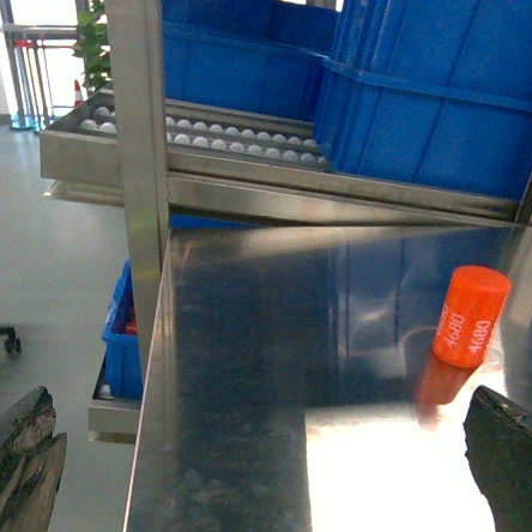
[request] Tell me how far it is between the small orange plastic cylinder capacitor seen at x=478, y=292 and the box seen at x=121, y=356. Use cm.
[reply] approx 72.9 centimetres
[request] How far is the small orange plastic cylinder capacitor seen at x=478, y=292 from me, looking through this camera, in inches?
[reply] About 15.9 inches.
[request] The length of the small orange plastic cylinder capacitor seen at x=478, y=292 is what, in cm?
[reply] It's 9.3 centimetres long.
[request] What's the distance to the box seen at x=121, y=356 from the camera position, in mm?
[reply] It's about 989 millimetres away.
